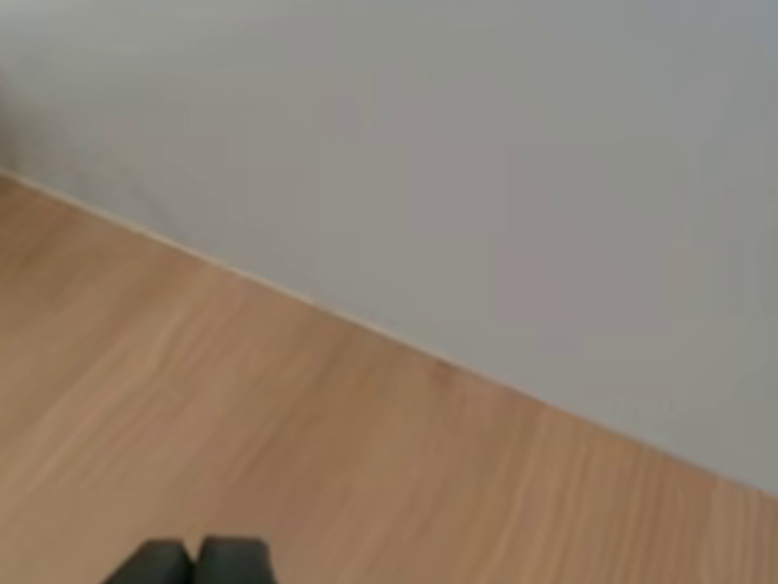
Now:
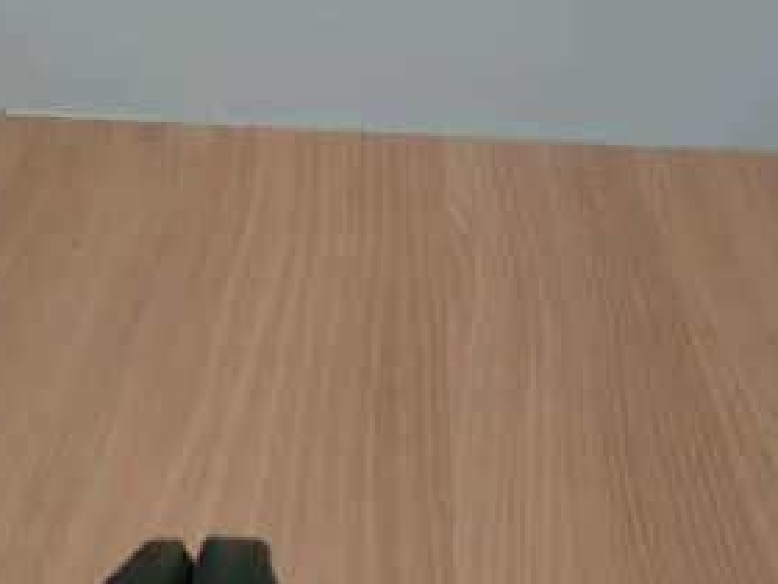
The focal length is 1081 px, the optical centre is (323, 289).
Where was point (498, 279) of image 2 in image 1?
out of view
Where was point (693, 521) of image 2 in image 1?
out of view
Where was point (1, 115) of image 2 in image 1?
[318, 307]
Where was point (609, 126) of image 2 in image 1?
out of view
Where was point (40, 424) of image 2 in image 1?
out of view
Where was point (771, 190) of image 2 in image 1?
out of view
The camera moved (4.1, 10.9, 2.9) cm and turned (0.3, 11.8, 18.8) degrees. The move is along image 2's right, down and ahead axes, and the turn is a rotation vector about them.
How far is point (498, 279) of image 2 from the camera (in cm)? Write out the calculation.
Same point in image 1: out of view, so can't triangulate
Depth ≈ 39.4 cm
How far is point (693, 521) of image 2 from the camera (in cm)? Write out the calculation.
Same point in image 1: out of view, so can't triangulate
Depth ≈ 29.8 cm
